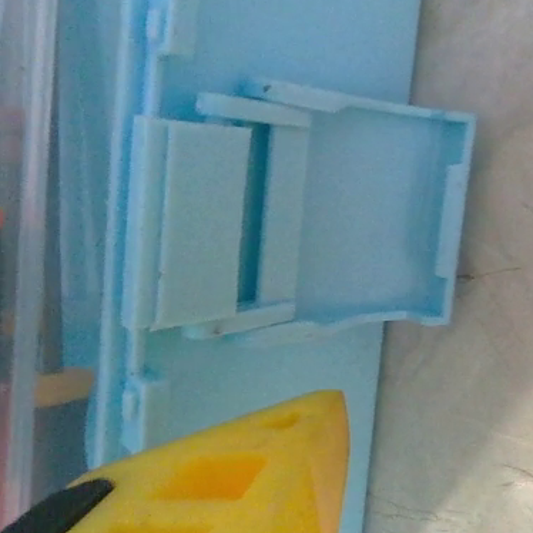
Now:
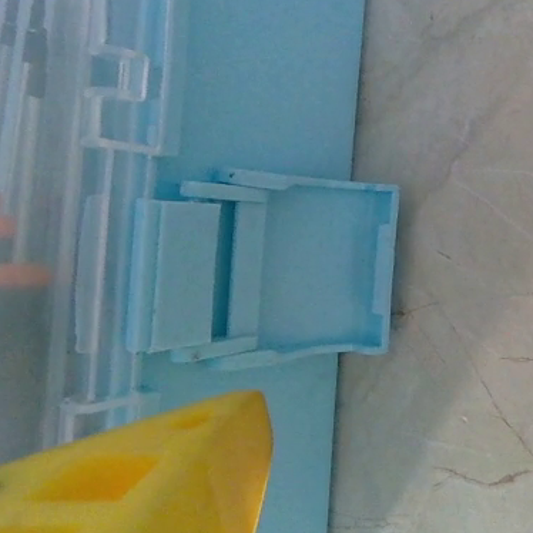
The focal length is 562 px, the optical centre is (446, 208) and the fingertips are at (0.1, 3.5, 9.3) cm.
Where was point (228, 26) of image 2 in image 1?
out of view
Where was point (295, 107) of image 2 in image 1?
[349, 5]
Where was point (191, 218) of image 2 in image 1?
[210, 146]
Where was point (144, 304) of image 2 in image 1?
[146, 264]
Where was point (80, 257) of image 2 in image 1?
[52, 197]
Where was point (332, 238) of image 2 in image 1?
[393, 182]
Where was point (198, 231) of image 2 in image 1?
[220, 164]
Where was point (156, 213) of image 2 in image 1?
[161, 138]
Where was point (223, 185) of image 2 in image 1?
[254, 102]
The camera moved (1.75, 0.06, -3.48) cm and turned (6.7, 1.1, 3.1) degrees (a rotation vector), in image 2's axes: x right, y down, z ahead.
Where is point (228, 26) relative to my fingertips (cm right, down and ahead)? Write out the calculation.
Match in image 1: out of view, so can't triangulate
Depth ≈ 13.5 cm
Right of the camera = (x − centre x) × depth ÷ focal length = (228 − 446) × 13.5 ÷ 562 = -5.2 cm
Down from the camera = (y − centre y) × depth ÷ focal length = (26 − 208) × 13.5 ÷ 562 = -4.4 cm
Offset = (right, down, depth) − fingertips = (-5.2, -4.4, 13.5) − (0.1, 3.5, 9.3) = (-5.3, -7.9, 4.2) cm
Between the fingers? no
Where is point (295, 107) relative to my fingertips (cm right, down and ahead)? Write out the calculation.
Match in image 1: (349, 5)
Lens distortion: small
Corrected for the turn = (349, 5) rotated by (-6.7, -1.1, -3.1) degrees = (333, 82)
Parallax in x = 333 − 295 = 38 px
Pixels from centre = 333 − 446 = -113 px
Depth = (focal length × move right − pixels from centre × move ahead) ÷ parallax = (562 × 1.75 − (-113) × (-3.48)) ÷ 38 = (983.5 − 393.24) ÷ 38 = 590.26 ÷ 38 = 15.5 cm
Right of the camera = (x − centre x) × depth ÷ focal length = (295 − 446) × 15.5 ÷ 562 = -4.2 cm
Down from the camera = (y − centre y) × depth ÷ focal length = (107 − 208) × 15.5 ÷ 562 = -2.8 cm
Offset = (right, down, depth) − fingertips = (-4.2, -2.8, 15.5) − (0.1, 3.5, 9.3) = (-4.3, -6.3, 6.2) cm
Between the fingers? no
